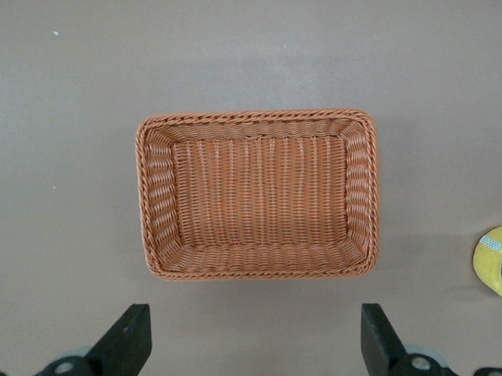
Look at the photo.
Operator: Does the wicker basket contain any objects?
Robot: No, the wicker basket is empty.
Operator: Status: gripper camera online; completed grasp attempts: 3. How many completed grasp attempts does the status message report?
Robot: 3 grasp attempts
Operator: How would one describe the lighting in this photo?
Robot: The lighting is soft and fairly even, with only faint shadows.
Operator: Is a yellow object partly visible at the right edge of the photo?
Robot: Yes, it is.
Operator: How wide must the gripper open to fit around the empty orange-brown wicker basket located at [257, 194]?
Robot: about 24.0 centimeters
